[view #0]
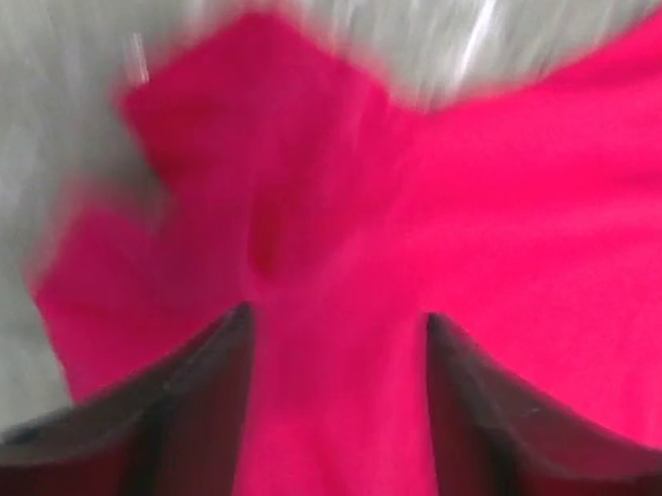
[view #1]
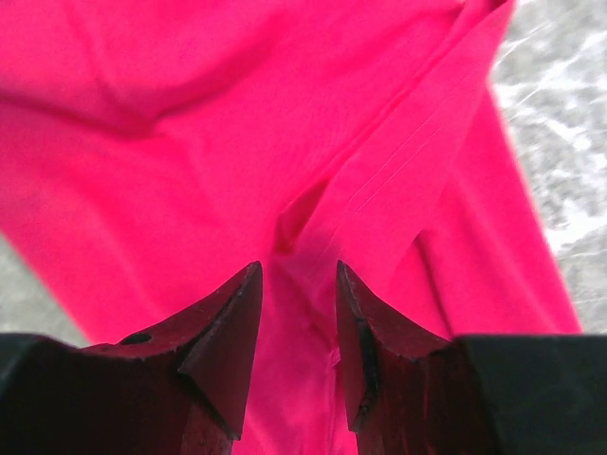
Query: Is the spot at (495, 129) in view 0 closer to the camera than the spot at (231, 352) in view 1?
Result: No.
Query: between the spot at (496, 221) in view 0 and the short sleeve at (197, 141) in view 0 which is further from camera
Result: The spot at (496, 221) in view 0.
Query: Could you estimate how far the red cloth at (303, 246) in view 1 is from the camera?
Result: 6.4 in.
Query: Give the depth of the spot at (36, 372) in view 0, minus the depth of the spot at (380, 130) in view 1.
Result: 2.3 in.
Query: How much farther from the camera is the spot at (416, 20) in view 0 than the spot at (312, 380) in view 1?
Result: 2.5 in.
